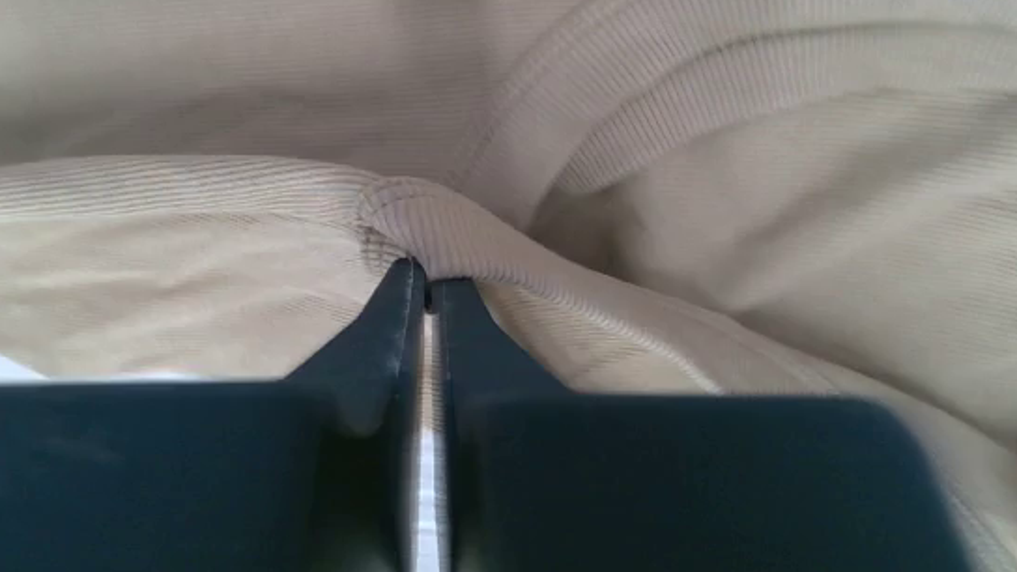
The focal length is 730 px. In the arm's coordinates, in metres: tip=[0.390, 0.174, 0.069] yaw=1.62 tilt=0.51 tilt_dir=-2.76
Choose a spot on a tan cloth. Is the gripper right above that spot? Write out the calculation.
Tan cloth: at (683, 86)
Going straight down, the gripper lands at: (463, 183)
Gap right in the image ≈ 0.053 m
Gap up in the image ≈ 0.028 m
Image right, in the arm's axes = (cos(yaw), sin(yaw)) = (cos(1.62), sin(1.62)) = (-0.049, 0.999)
Image up, in the arm's axes = (-sin(yaw), cos(yaw)) = (-0.999, -0.049)
Move = gap right · image right + gap up · image up = 0.053 · (-0.049, 0.999) + 0.028 · (-0.999, -0.049) = (-0.031, 0.052) m
New position = tip + move = (0.390, 0.174) + (-0.031, 0.052) = (0.359, 0.226) m
Distance to move = √((-0.031)² + 0.052²) = 0.061 m
Lined up (within 0.02 m)? 0.061 ≥ 0.02, so no
